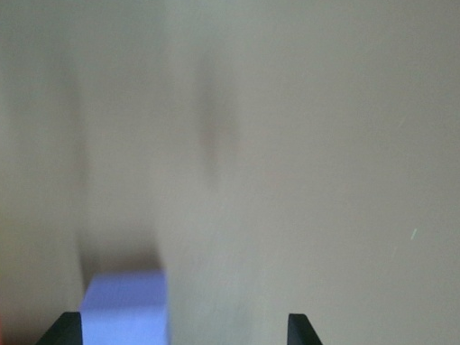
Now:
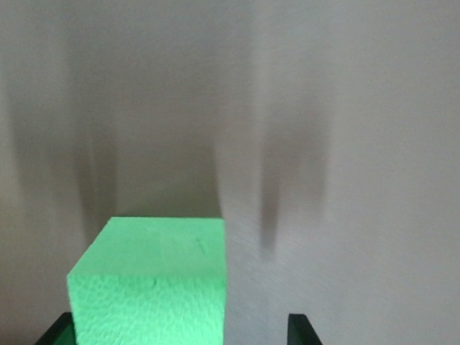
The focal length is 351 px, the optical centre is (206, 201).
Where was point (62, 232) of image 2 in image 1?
[51, 232]
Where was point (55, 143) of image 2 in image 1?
[43, 168]
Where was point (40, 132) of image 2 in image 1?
[32, 162]
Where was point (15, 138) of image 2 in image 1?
[14, 168]
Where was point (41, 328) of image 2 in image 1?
[38, 308]
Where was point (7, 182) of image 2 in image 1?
[9, 200]
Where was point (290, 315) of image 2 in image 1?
on the gripper
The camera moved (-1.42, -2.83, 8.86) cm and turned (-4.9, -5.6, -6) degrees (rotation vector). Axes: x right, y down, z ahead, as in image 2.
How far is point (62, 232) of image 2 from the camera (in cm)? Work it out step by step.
Same point in image 1: (51, 232)
Lens distortion: small
With the camera's turn undone = (51, 232) rotated by (4.9, 5.6, 6) degrees = (90, 187)
Parallax in y = 187 - 232 = -45 px
Pixels from centre = 187 - 201 = -14 px
Depth = (focal length * move down - pixels from centre * move ahead) / parallax = (351 * (-2.83) - (-14) * 8.86) / (-45) = (-993.33 - (-124.04)) / (-45) = -869.29 / (-45) = 19.3 cm
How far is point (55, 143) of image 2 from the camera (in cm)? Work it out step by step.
Same point in image 1: (43, 168)
Lens distortion: small
With the camera's turn undone = (43, 168) rotated by (4.9, 5.6, 6) degrees = (87, 125)
Parallax in x = 87 - 55 = 32 px
Pixels from centre = 87 - 206 = -119 px
Depth = (focal length * move right - pixels from centre * move ahead) / parallax = (351 * (-1.42) - (-119) * 8.86) / 32 = (-498.42 - (-1054.34)) / 32 = 555.92 / 32 = 17.4 cm
